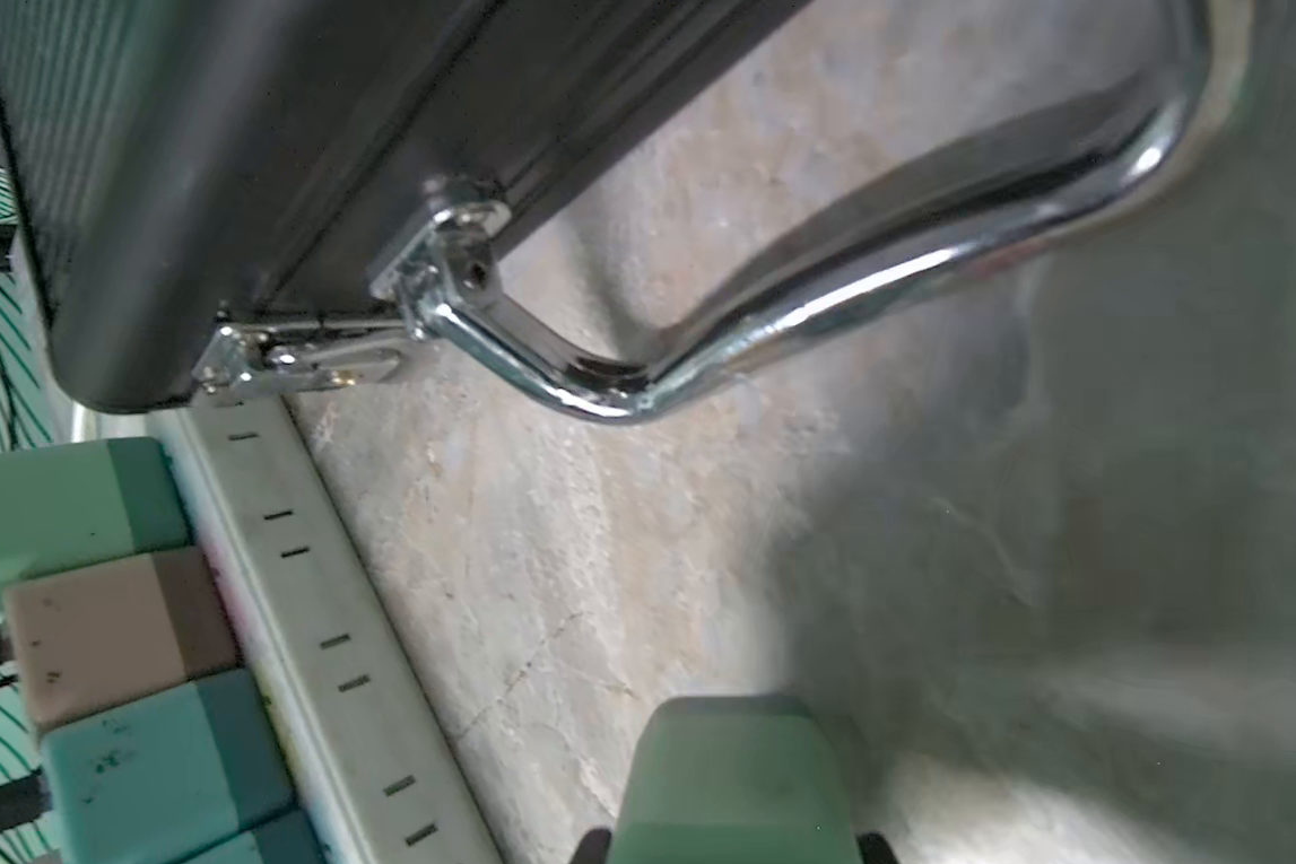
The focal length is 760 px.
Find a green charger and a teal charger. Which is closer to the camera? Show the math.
Green charger: at (68, 505), depth ≈ 22.0 cm
Teal charger: at (166, 774), depth ≈ 19.3 cm
Compare the depths: 19.3 < 22.0
Closer: teal charger
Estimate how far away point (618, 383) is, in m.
0.126
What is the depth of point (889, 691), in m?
0.112
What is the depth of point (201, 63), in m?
0.083
